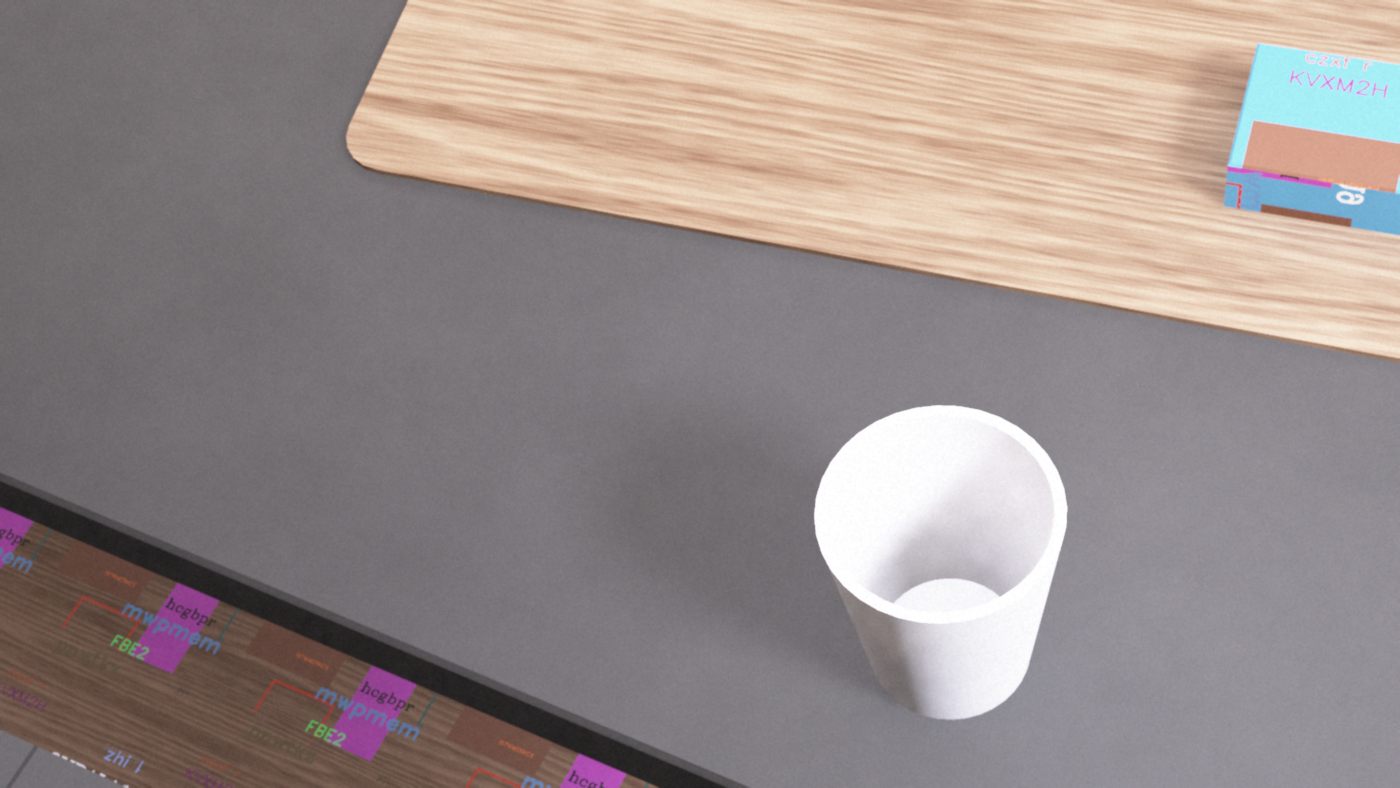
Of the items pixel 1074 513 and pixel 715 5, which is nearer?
pixel 1074 513

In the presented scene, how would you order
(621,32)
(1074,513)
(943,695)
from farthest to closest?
(621,32) → (1074,513) → (943,695)

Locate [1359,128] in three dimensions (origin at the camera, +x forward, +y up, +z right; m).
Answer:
(0.817, 0.084, 0.209)

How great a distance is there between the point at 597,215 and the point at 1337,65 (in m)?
0.25

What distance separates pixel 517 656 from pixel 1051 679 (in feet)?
0.52

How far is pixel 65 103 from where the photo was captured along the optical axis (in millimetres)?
919

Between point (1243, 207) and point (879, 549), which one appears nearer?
point (879, 549)

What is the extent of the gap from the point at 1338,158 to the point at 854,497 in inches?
8.22

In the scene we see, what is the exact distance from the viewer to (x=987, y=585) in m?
0.77

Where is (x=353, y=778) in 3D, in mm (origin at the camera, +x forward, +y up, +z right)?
(1743, -260, -234)

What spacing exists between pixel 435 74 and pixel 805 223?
149mm

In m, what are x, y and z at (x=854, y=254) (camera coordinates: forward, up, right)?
(0.841, 0.045, 0.050)

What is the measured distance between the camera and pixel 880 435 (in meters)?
0.71

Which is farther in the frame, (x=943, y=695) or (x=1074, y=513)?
(x=1074, y=513)

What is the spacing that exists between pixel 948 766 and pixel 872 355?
5.69 inches

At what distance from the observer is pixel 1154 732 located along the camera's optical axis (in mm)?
740

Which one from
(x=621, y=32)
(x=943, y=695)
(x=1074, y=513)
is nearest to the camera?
(x=943, y=695)

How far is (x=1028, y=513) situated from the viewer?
721mm

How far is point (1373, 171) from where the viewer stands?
0.81 meters

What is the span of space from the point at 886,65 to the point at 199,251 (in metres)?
0.24

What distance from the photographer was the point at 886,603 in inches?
26.88

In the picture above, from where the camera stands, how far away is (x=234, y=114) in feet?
2.98

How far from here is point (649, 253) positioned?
2.800 feet
